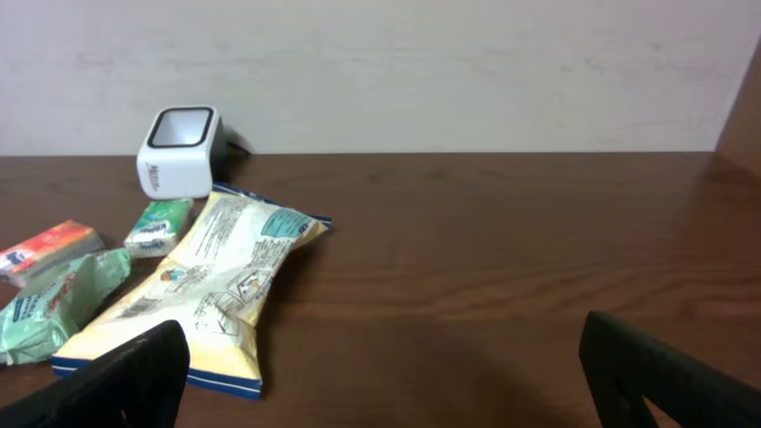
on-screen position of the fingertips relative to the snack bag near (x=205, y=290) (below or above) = below
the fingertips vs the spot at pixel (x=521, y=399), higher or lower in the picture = higher
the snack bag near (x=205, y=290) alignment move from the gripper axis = 12.9 centimetres left, 10.1 centimetres down
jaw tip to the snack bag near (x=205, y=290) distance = 23.2 centimetres
